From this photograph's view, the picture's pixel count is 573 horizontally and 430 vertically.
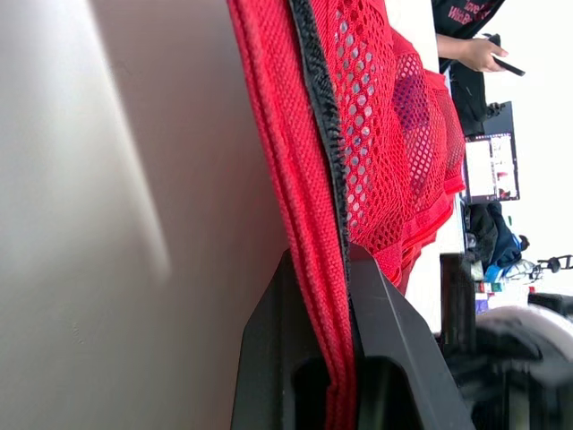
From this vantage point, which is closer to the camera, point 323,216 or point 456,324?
point 323,216

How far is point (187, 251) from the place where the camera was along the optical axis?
0.091 meters

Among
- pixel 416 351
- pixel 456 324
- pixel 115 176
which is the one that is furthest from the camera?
pixel 456 324

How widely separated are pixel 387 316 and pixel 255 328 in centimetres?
2.3

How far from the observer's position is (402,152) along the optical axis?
0.508ft

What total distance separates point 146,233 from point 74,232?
0.051 feet

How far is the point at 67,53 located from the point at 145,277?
0.054 m

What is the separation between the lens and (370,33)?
0.115 metres

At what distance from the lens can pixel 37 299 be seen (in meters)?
0.070

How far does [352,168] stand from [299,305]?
0.060m

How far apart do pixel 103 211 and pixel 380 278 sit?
0.207 ft

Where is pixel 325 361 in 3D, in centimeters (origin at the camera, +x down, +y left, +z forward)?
(2.4, -0.6, 5.8)

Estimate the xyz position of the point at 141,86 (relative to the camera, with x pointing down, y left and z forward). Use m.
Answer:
(-0.033, 0.038, 0.089)

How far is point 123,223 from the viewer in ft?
0.270

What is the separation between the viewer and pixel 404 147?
0.521ft

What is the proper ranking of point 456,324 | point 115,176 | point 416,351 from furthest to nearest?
point 456,324, point 115,176, point 416,351

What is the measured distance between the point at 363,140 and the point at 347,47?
0.029 meters

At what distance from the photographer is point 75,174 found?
76 millimetres

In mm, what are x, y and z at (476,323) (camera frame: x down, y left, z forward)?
(46, -80, 149)

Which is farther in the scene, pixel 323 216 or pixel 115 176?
pixel 115 176

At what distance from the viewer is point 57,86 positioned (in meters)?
0.075

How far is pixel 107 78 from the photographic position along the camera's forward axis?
83mm

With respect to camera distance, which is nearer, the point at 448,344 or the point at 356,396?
the point at 356,396
